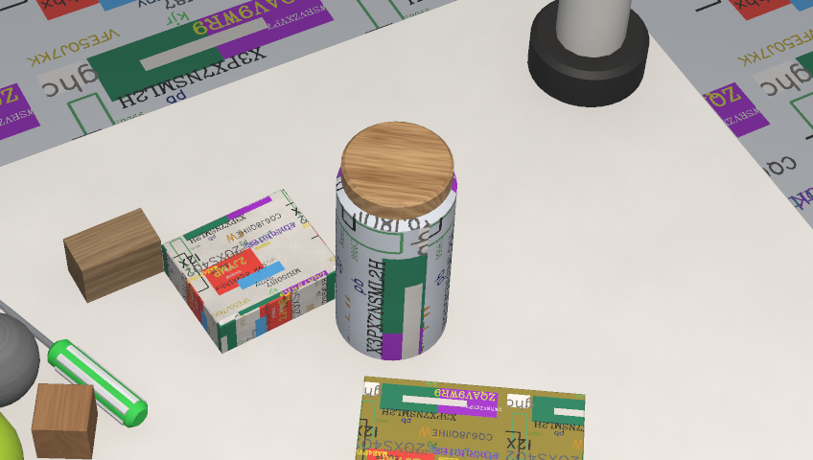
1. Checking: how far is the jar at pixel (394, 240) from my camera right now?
1.12 meters
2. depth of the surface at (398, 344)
1.20 meters
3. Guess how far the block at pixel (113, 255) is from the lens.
1.22 meters
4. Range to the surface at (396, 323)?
1.18 meters
